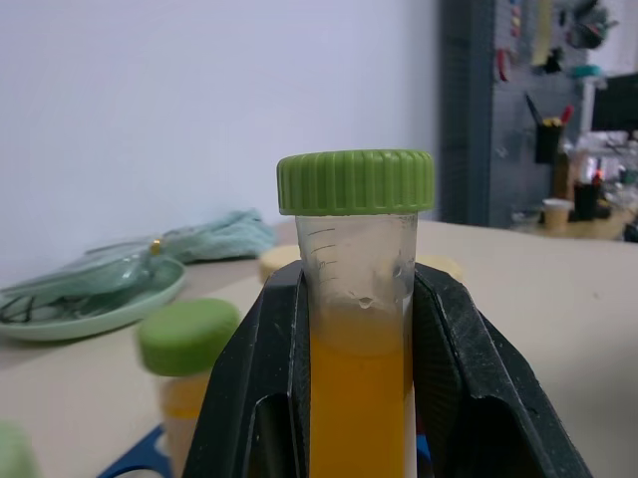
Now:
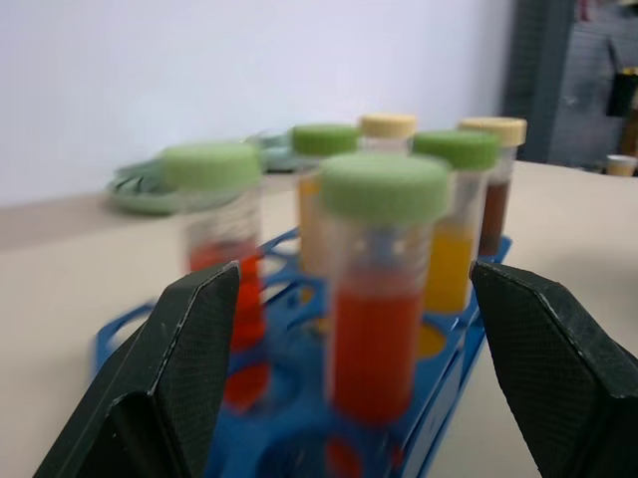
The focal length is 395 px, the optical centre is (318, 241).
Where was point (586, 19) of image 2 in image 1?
[505, 79]
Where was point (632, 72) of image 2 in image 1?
[552, 123]
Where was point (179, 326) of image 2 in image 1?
on the gripper
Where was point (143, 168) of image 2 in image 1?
[35, 285]
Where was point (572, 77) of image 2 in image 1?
[501, 130]
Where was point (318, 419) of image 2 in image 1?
out of view
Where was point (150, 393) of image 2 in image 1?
on the gripper
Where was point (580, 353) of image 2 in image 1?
on the gripper
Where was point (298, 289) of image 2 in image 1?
out of view
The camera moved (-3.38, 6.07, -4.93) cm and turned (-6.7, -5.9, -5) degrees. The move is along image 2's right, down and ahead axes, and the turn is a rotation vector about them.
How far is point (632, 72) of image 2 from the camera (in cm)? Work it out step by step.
In image 1: (552, 123)
Lens distortion: too large to triangulate
Depth by eye ≈ 117.5 cm
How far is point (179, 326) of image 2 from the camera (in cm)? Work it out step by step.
In image 1: it moves with the camera, so can't triangulate
Depth by eye ≈ 6.5 cm
